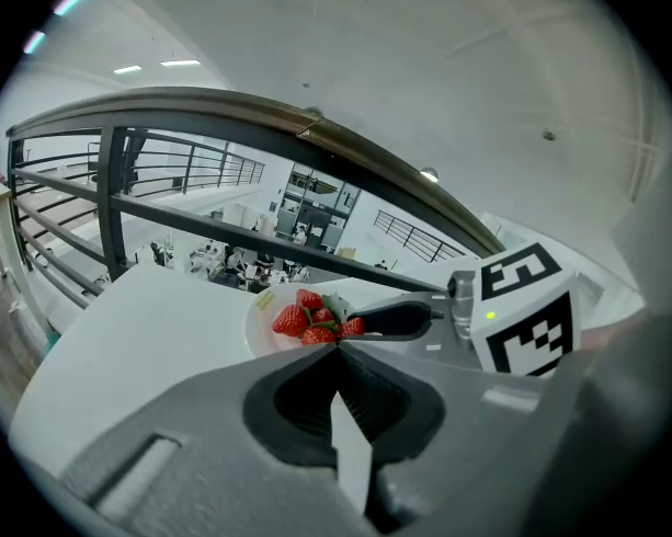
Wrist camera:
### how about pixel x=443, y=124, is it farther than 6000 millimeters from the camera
no

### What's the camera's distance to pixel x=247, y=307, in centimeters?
Looks like 17.6 centimeters.

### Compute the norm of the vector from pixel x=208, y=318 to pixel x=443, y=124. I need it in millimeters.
~5080 millimeters

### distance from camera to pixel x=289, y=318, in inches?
Roughly 6.4 inches.

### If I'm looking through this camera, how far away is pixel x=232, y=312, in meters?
Maybe 0.170 meters.

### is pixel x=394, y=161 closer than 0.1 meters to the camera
no

